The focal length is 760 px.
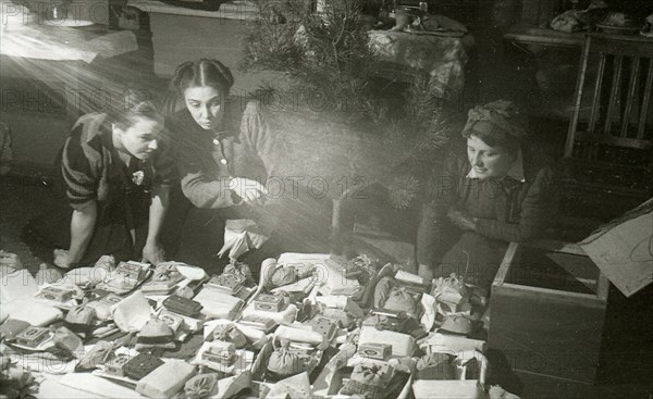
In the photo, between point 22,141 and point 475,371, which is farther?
point 22,141

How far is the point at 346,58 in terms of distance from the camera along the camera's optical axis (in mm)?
3121

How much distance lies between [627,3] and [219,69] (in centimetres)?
206

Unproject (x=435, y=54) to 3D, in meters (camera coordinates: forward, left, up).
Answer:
(3.32, -0.48, 0.63)

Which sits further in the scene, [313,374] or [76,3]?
[76,3]

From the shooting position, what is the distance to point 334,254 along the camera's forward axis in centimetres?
357

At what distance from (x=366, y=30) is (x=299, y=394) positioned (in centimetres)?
150

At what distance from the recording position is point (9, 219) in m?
3.41

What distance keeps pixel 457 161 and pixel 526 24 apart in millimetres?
1050

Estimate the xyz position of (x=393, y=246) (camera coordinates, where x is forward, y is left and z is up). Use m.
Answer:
(3.59, -0.32, -0.22)

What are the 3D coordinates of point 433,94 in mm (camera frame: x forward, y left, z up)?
(3252, -461, 454)

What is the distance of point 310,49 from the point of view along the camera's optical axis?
3131mm

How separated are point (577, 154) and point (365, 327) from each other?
1412mm

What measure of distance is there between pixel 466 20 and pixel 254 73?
1.19 meters

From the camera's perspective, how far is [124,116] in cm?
332

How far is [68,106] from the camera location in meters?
3.42

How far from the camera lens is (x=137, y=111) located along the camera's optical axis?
3316 mm

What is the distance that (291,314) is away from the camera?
10.5ft

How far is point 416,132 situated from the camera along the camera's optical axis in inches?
127

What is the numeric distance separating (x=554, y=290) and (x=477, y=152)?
67 cm
